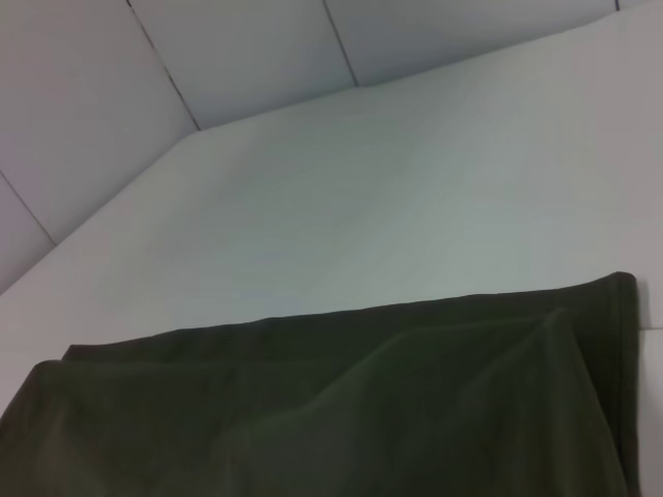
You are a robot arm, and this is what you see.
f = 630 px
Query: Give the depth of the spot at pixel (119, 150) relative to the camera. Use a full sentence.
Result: In this image, the depth of the spot at pixel (119, 150) is roughly 111.9 centimetres.
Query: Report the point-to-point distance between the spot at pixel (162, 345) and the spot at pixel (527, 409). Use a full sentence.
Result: The distance from the spot at pixel (162, 345) to the spot at pixel (527, 409) is 36.6 centimetres.
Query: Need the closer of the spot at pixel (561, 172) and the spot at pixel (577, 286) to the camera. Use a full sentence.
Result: Looking at the spot at pixel (561, 172) and the spot at pixel (577, 286), what sits nearer the lens is the spot at pixel (577, 286).
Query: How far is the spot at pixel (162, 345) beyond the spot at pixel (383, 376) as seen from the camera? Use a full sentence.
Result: Subtracting the depth of the spot at pixel (383, 376) from that of the spot at pixel (162, 345) gives 16.2 centimetres.
